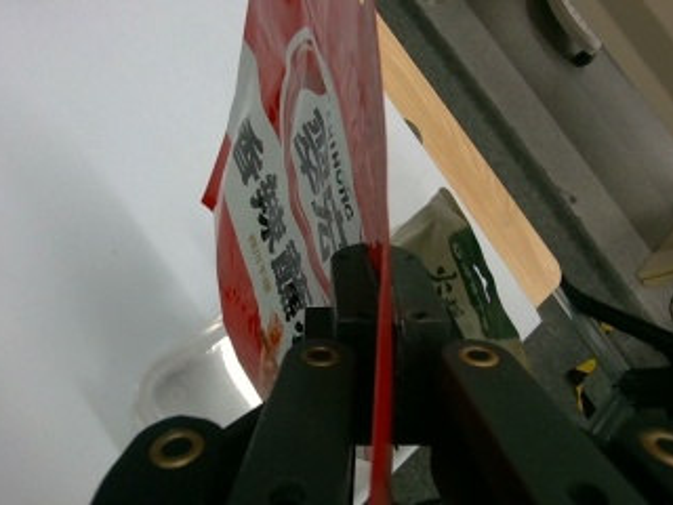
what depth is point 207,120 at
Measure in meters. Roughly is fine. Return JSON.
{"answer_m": 0.42}

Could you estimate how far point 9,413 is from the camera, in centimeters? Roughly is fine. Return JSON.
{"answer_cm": 30}

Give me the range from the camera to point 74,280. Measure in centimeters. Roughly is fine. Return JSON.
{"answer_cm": 34}

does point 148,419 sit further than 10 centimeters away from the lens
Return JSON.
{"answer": true}

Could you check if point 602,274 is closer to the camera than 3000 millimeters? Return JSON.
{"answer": true}

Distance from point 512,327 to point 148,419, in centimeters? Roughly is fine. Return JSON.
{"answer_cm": 26}

